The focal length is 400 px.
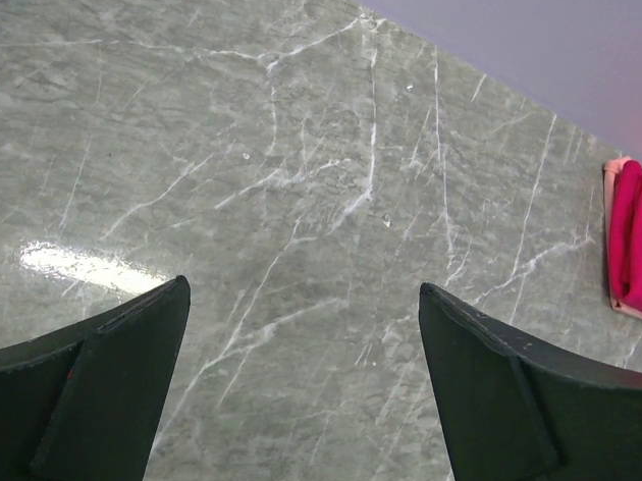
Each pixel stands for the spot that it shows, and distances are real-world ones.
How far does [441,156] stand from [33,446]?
1.715 ft

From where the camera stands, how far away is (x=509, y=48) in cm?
55.5

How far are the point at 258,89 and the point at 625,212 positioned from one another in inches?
22.52

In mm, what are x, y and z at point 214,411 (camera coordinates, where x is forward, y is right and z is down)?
(350, -95, 151)

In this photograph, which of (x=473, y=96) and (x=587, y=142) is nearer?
(x=473, y=96)

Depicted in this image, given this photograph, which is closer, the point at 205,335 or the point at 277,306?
the point at 205,335

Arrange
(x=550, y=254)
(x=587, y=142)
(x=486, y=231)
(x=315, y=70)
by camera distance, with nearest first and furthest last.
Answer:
(x=315, y=70)
(x=486, y=231)
(x=550, y=254)
(x=587, y=142)

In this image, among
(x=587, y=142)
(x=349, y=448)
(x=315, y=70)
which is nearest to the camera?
(x=349, y=448)

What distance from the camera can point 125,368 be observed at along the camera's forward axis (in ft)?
0.330

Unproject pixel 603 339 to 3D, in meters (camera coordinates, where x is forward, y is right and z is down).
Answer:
(0.571, 0.408, 0.144)

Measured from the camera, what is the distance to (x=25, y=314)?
0.312m

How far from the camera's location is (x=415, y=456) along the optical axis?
1.364 ft

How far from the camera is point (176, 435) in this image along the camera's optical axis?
0.335 m

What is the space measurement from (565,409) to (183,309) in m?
0.119

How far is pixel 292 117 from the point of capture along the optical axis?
449 mm

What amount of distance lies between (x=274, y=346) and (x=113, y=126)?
0.846ft

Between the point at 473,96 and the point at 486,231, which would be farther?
the point at 473,96

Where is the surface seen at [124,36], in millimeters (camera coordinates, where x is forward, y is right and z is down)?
(394, -196, -204)

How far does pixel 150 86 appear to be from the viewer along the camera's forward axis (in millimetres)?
393

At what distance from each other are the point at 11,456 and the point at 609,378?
0.100m

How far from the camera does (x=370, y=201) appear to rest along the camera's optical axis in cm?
46.5

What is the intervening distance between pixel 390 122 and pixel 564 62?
279 mm

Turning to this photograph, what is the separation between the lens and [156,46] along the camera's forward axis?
405mm
